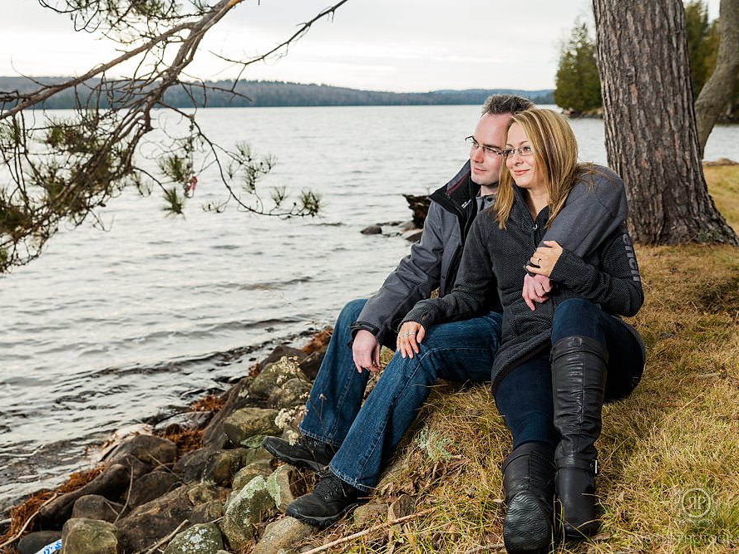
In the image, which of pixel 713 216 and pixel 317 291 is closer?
pixel 713 216

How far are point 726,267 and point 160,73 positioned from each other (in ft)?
13.6

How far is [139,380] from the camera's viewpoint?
728 centimetres

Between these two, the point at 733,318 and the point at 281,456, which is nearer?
the point at 281,456

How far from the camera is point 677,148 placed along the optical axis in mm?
5338

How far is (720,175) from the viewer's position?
1217 centimetres

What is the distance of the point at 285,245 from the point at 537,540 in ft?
41.6

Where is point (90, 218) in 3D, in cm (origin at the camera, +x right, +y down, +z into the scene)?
(-752, -157, 1859)

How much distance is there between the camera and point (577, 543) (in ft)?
7.57

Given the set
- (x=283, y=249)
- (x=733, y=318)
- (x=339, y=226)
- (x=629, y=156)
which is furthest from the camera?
(x=339, y=226)

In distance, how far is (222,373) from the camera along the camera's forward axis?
742cm

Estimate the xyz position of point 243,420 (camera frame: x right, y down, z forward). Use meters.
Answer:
(-0.83, 0.95, 4.55)

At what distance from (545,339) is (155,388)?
209 inches

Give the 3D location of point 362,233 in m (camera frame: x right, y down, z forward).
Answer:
(-0.15, -0.98, 15.73)

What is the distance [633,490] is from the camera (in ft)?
8.03

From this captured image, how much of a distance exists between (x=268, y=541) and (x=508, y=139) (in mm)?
1997

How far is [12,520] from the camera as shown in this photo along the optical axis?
476 centimetres

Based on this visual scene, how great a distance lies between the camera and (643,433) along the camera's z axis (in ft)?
9.09

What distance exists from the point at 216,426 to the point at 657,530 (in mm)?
3753

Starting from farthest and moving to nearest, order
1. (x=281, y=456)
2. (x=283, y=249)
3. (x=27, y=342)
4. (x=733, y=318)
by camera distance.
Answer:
(x=283, y=249), (x=27, y=342), (x=733, y=318), (x=281, y=456)

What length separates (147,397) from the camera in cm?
686

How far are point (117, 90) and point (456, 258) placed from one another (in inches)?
108
